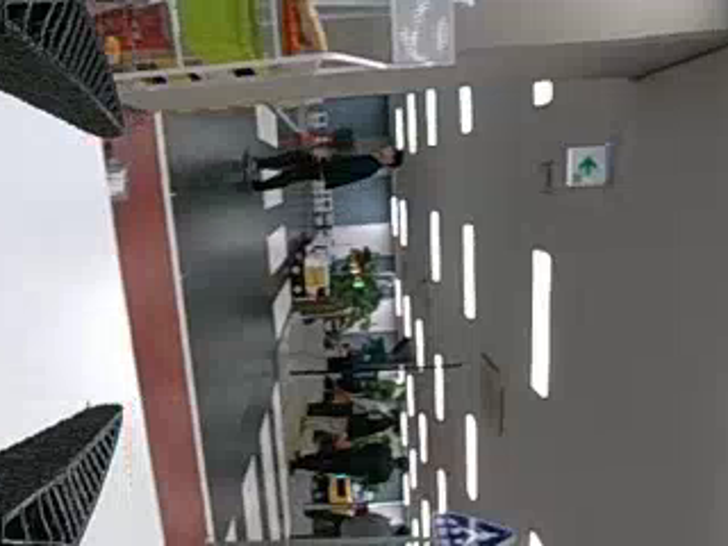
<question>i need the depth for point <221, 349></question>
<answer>Somewhere near 4.06 m.</answer>
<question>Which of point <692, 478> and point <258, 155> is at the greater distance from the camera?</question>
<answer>It's point <258, 155>.</answer>
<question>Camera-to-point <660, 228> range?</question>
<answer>Close to 2.76 m.</answer>
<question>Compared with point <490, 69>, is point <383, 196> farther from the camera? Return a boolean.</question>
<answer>true</answer>
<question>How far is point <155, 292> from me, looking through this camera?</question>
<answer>I'd say 2.89 m.</answer>
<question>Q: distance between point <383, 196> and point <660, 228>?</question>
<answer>Looks like 6.63 m.</answer>
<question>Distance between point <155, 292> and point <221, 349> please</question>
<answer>approx 1.28 m</answer>
